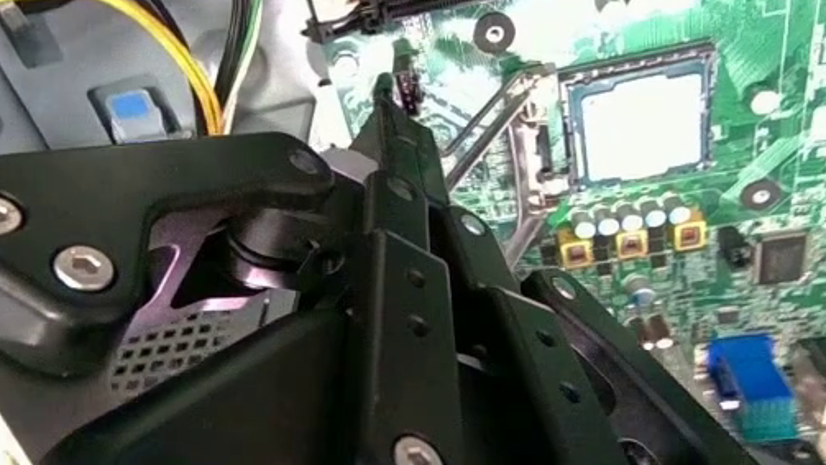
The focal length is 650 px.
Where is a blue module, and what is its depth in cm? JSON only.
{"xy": [754, 390], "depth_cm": 23.0}
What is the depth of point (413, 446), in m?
0.066
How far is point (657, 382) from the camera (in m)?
0.105
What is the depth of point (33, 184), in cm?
8.0
